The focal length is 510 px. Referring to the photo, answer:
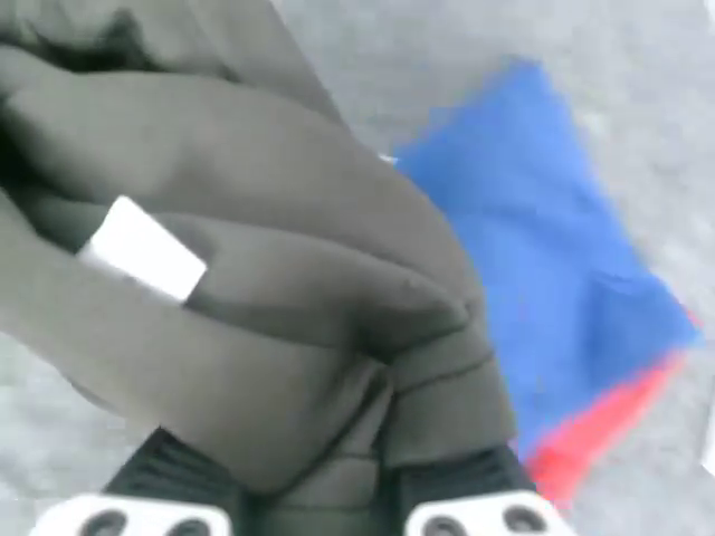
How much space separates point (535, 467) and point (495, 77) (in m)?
0.242

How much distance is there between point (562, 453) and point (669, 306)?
0.116 m

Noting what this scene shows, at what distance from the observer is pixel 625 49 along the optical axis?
331 mm

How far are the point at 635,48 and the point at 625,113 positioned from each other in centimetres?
4.4

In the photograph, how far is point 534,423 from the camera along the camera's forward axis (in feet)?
1.025

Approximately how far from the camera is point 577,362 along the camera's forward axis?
0.317m

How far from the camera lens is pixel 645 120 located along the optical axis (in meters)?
0.331

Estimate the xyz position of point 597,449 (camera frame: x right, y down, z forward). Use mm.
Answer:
(153, 116, 317)

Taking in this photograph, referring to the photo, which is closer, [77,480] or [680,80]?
[77,480]

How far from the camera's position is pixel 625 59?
330 millimetres

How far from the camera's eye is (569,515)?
313 mm

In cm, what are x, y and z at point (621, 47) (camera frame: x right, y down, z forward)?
(17.5, -14.1, 33.0)

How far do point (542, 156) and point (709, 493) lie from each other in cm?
24.4

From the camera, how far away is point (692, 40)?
13.25 inches

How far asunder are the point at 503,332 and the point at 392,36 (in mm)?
194

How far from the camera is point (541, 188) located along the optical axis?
1.042 feet

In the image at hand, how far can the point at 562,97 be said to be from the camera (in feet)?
1.063

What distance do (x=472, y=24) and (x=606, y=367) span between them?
9.10 inches

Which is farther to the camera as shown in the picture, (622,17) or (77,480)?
(622,17)

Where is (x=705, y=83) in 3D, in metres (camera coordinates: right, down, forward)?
(0.235, -0.120, 0.337)
